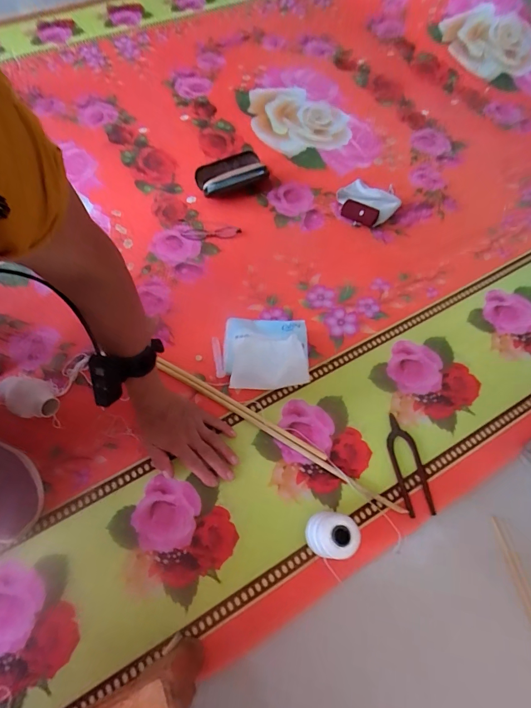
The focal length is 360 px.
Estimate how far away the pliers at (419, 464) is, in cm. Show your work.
Edge pixels: (390, 413), (434, 515)
Physical span parallel to the image plane ≈ 17.4 cm
Span in the image = sqrt((434 - 390)^2 + (515 - 413)^2) = 111 px
Distance = focal length * physical span / span in the image = 360 * 17.4 / 111 = 56.4 cm
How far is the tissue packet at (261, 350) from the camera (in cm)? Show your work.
Edge pixels: (223, 354), (308, 354)
Physical span parallel to the image plane ≈ 14.5 cm
Span in the image = 308 - 223 = 85 px
Distance = focal length * physical span / span in the image = 360 * 14.5 / 85 = 61.4 cm
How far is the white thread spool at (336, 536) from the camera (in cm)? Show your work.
Edge pixels: (304, 535), (361, 535)
Physical span parallel to the image plane ≈ 7.2 cm
Span in the image = 361 - 304 = 57 px
Distance = focal length * physical span / span in the image = 360 * 7.2 / 57 = 45.5 cm
